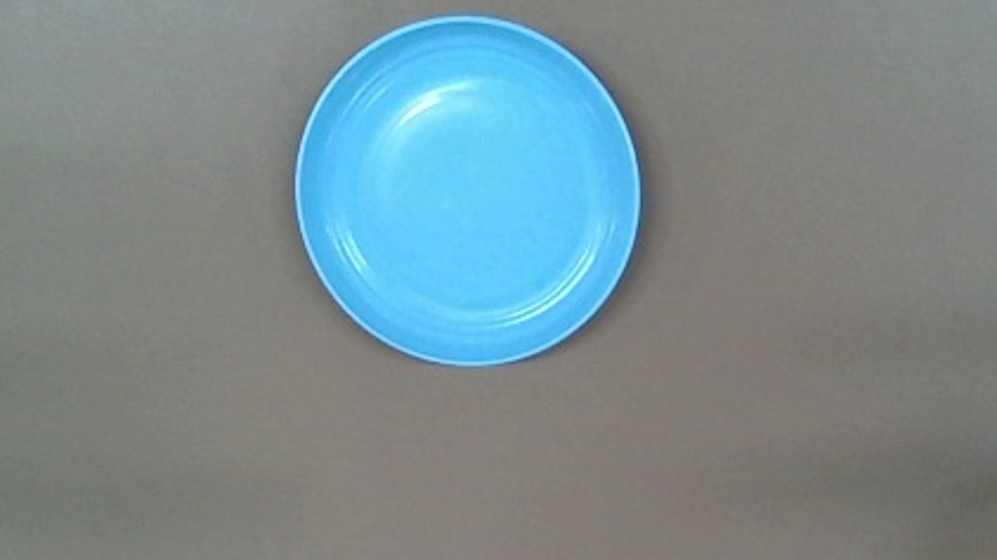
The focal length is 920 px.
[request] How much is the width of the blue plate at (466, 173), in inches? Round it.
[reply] About 8 in.
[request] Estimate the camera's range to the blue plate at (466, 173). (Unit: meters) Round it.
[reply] About 0.54 m.
